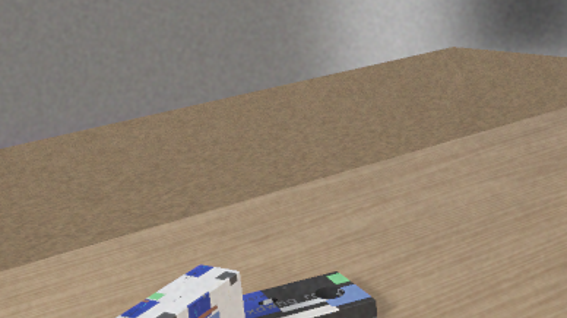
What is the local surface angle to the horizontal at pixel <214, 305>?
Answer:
Approx. 90 deg.
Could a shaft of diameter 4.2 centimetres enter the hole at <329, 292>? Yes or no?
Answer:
No.
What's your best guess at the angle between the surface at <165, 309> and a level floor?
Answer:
Approx. 1 deg.
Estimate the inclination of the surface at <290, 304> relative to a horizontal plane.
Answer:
Approx. 0 deg.
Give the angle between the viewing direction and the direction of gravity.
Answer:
Approx. 74 deg.
